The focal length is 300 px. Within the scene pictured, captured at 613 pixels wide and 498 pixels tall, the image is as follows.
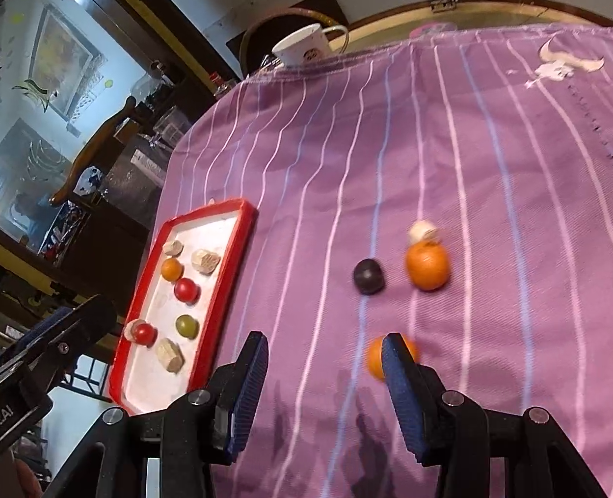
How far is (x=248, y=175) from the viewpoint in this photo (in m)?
0.43

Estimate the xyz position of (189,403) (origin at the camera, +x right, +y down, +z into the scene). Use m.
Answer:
(-0.034, 0.043, 0.072)

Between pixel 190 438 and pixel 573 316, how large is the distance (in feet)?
0.74

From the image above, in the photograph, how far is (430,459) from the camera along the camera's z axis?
0.06m

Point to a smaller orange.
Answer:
(376,358)

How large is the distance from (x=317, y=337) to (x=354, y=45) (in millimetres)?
634

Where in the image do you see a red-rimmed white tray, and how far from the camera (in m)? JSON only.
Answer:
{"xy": [228, 276], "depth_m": 0.324}

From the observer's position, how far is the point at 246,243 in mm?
366

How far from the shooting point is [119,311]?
1.19 m

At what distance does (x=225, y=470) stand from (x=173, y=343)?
164mm

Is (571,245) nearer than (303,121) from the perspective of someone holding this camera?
Yes

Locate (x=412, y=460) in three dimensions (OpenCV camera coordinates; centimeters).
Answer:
(6.9, 14.1, 15.6)

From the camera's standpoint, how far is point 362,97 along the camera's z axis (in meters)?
0.40

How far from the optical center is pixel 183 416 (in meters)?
0.07

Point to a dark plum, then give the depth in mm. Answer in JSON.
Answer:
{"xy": [368, 276], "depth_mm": 232}

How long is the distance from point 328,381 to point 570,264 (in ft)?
0.69

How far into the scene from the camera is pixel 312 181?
0.35 m

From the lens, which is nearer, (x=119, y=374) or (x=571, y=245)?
(x=571, y=245)

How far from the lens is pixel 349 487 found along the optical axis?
0.17 metres

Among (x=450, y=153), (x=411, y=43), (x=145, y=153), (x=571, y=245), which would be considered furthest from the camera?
(x=145, y=153)
